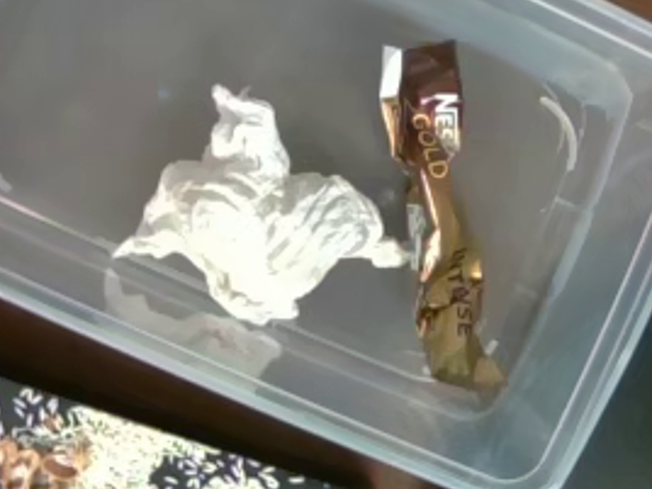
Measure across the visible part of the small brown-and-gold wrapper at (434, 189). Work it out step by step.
True span: about 15.0 cm
Opposite edges: (414, 50), (463, 385)
Apparent span = sqrt((463 - 414)^2 + (385 - 50)^2) = 339 px
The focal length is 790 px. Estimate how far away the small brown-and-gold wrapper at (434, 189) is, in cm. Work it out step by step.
Distance = focal length * true span / apparent span = 790 * 15.0 / 339 = 35.0 cm
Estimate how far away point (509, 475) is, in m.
0.295
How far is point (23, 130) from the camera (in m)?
0.381
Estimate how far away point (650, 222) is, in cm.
30.1
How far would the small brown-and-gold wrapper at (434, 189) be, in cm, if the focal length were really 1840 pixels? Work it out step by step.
Distance = focal length * true span / apparent span = 1840 * 15.0 / 339 = 81.4 cm
